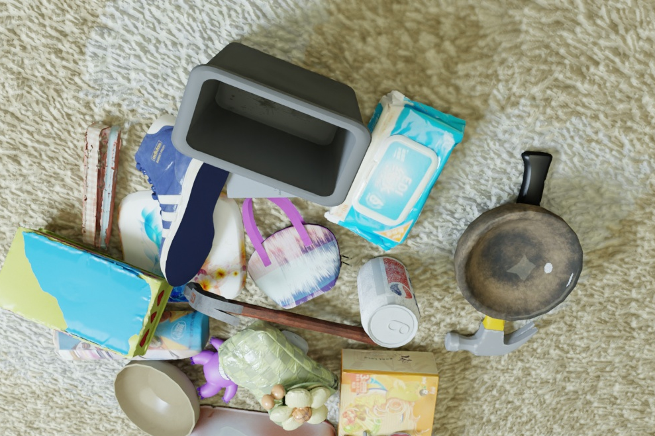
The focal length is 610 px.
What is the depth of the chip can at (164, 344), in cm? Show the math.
Edges: (54, 337), (210, 335)
Physical size across the view: about 24.1 cm
Size in pixels = sqrt((210 - 54)^2 + (337 - 335)^2) = 156 px
Depth = focal length * physical size / size in pixels = 610 * 24.1 / 156 = 94.2 cm
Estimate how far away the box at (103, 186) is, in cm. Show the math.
Edges: (103, 123), (95, 247)
Physical size across the view: about 17.4 cm
Size in pixels = sqrt((103 - 95)^2 + (247 - 123)^2) = 124 px
Depth = focal length * physical size / size in pixels = 610 * 17.4 / 124 = 85.6 cm
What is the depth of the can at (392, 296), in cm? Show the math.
Edges: (383, 256), (393, 347)
Physical size across the view: about 12.9 cm
Size in pixels = sqrt((393 - 383)^2 + (347 - 256)^2) = 92 px
Depth = focal length * physical size / size in pixels = 610 * 12.9 / 92 = 85.5 cm
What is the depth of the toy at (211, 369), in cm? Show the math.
Edges: (210, 339), (229, 400)
Physical size across the view: about 10.3 cm
Size in pixels = sqrt((229 - 210)^2 + (400 - 339)^2) = 64 px
Depth = focal length * physical size / size in pixels = 610 * 10.3 / 64 = 98.2 cm
